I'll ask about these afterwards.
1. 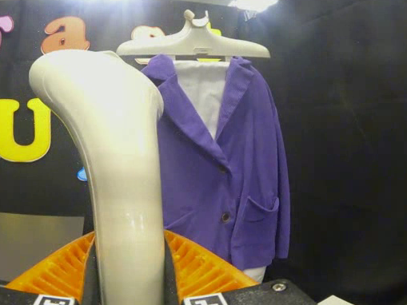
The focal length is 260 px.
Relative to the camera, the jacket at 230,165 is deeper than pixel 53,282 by 473 millimetres.
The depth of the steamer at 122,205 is 109 millimetres.
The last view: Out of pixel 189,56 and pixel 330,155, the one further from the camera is pixel 330,155.
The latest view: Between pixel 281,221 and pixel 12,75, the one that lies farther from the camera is pixel 12,75.
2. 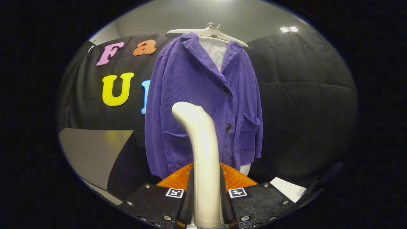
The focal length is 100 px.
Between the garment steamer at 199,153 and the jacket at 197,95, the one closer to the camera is the garment steamer.
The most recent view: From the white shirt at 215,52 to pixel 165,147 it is 382 millimetres.
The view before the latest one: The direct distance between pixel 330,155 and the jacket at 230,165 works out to 565 millimetres.
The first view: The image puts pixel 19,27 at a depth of 808 millimetres.
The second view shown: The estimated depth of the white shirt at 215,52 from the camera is 290 millimetres.
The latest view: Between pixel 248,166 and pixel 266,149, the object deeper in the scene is pixel 266,149.
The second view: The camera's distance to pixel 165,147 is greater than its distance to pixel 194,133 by 142 millimetres.
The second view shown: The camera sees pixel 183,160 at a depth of 272 millimetres.
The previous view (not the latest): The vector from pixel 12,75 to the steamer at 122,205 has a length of 1093 millimetres.
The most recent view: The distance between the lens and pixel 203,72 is 267 millimetres.
